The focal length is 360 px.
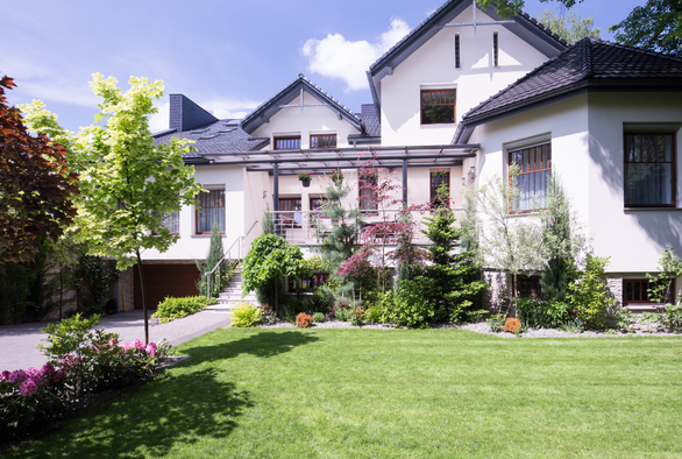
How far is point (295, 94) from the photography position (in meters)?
18.0

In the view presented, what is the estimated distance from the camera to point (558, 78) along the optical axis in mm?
9551

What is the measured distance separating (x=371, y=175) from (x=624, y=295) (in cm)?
768

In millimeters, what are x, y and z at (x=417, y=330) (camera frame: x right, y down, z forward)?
(2101, 2756, 9452)

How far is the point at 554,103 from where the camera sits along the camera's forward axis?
954 centimetres

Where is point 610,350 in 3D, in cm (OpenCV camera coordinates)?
(562, 251, 685)

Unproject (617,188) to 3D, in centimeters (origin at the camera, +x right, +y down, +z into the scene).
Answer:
(709, -105, 863)

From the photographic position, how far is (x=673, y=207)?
27.7 ft

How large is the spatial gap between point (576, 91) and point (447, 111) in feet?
21.4

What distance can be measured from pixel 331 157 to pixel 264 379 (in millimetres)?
9507

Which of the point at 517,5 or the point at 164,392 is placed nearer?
the point at 164,392

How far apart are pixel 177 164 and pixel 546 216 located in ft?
27.5

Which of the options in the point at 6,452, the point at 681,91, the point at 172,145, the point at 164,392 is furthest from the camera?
the point at 681,91

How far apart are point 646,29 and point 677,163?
6.32 m

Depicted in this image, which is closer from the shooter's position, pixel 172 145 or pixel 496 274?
pixel 172 145

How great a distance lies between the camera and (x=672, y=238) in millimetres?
8421

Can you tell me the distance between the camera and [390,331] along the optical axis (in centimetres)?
941

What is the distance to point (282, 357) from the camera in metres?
7.22

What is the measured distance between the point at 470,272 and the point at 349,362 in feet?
16.3

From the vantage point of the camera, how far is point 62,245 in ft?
37.3

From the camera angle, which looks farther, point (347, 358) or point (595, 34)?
point (595, 34)

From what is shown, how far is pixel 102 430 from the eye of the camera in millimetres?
4397

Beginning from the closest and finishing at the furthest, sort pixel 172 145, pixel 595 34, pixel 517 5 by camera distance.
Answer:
pixel 172 145, pixel 517 5, pixel 595 34
